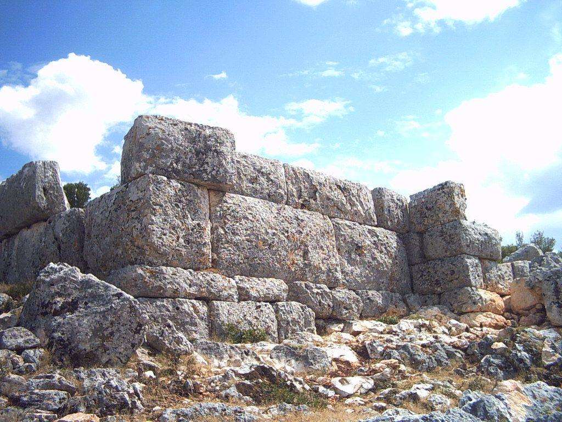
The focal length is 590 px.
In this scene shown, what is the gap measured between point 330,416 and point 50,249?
5.06m

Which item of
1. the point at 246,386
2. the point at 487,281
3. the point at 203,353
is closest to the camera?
the point at 246,386

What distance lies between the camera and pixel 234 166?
27.9 feet

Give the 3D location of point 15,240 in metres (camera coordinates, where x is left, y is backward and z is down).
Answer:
(4.14, -9.21, 0.47)

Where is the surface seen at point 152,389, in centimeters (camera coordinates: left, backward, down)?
(119, -551, 166)

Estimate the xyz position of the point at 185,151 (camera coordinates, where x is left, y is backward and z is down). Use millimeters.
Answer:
(1297, -8016, -799)

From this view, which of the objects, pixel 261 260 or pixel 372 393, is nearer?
pixel 372 393

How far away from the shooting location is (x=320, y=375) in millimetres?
6750

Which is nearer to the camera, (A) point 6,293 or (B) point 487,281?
(A) point 6,293

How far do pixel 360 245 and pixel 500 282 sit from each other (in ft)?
10.7

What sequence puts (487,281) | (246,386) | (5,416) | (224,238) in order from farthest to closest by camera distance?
(487,281) > (224,238) > (246,386) > (5,416)

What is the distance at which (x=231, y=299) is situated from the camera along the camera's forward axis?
791cm

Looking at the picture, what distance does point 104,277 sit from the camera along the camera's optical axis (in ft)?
25.2

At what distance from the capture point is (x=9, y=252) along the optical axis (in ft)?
30.3

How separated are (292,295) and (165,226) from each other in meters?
2.48

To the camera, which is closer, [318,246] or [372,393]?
[372,393]

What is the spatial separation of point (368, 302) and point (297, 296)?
175cm

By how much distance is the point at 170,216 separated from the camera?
770cm

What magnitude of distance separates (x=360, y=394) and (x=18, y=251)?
5.76 m

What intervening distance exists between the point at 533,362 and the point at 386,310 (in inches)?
141

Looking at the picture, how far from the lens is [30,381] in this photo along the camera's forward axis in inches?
197

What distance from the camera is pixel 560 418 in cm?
439

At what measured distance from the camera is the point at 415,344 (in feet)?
26.2
